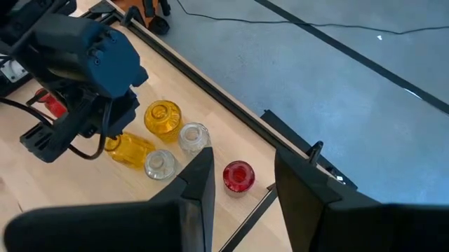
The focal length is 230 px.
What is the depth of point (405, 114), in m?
1.492
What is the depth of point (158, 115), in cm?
42.4
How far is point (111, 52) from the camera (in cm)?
21.0
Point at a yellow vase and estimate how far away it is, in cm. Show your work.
Position in the image: (128, 149)
Endpoints: (121, 163), (135, 135)
Apparent size = √((135 - 121)² + (163 - 135)²) = 31 px
True size ≈ 6.0 cm
Depth = focal length · true size / apparent size = 230 · 6.0 / 31 = 44.5 cm
